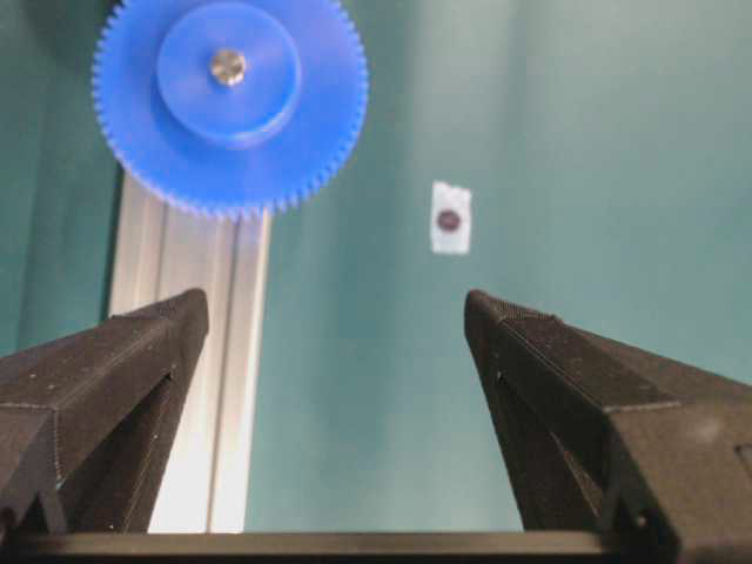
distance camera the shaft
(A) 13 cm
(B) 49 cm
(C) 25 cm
(C)
